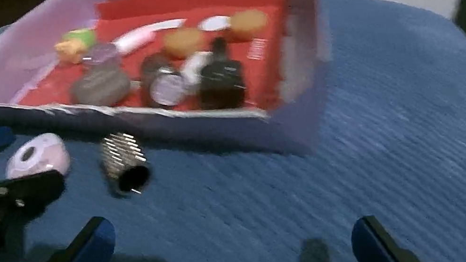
The studded metal cylinder lies at roughly 15.0 centimetres from the camera.
Judging from the image, the studded metal cylinder is about 3.7 centimetres long.
